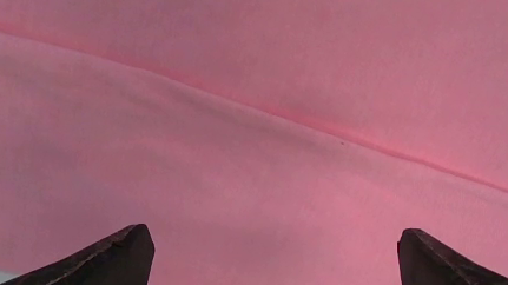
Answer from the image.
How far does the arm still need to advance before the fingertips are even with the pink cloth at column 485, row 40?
9.4 cm
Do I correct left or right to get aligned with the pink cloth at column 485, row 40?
right
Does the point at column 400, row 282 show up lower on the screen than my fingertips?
yes
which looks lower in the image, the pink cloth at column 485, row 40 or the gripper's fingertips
the gripper's fingertips
